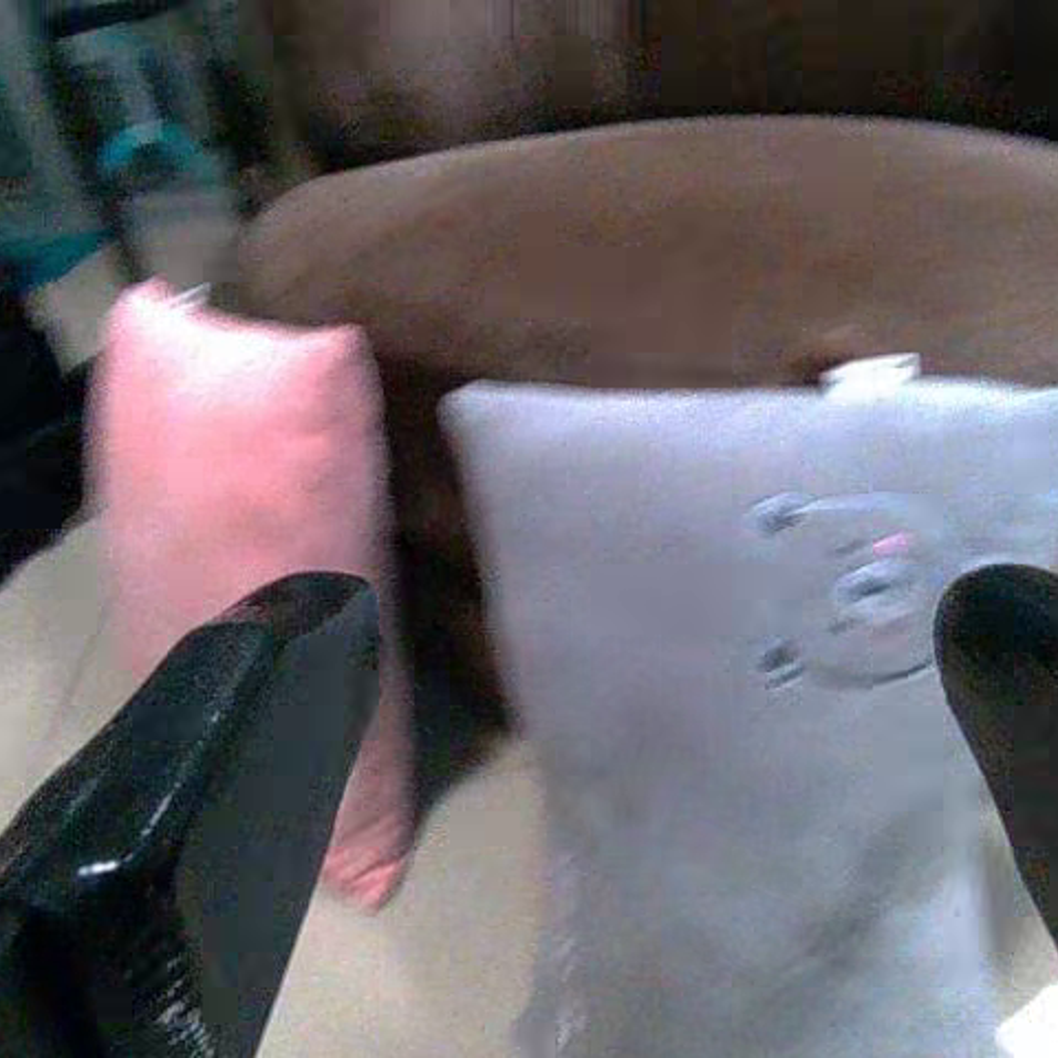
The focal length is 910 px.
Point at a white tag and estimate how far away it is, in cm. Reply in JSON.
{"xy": [871, 375], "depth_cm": 38.6}
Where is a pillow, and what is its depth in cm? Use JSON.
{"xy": [719, 571], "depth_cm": 36.4}
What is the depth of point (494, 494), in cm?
42.0
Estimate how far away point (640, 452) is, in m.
0.387
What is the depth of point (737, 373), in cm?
44.0
